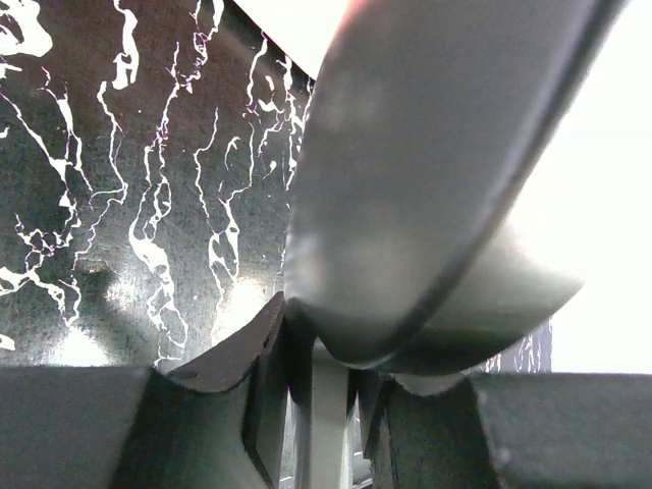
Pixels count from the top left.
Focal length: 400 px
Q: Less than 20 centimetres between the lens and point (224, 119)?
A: no
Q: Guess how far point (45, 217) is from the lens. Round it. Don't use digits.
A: twenty-two centimetres
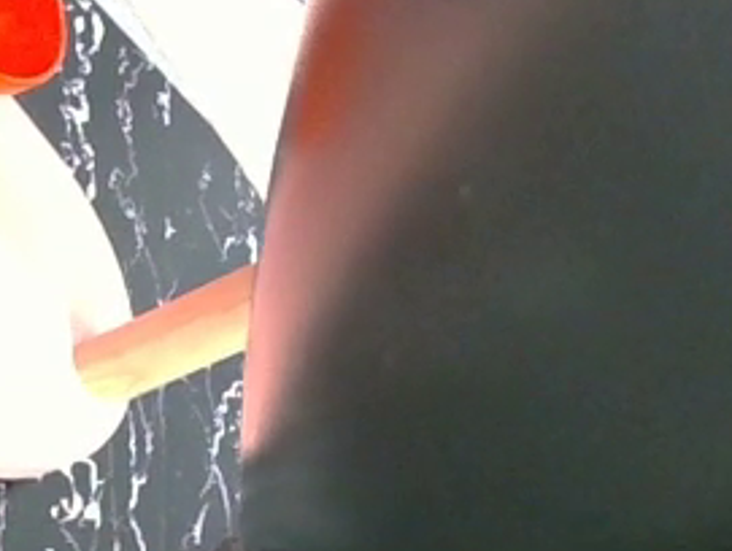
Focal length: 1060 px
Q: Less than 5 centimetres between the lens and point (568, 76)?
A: no
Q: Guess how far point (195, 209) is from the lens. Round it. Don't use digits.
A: sixty-seven centimetres
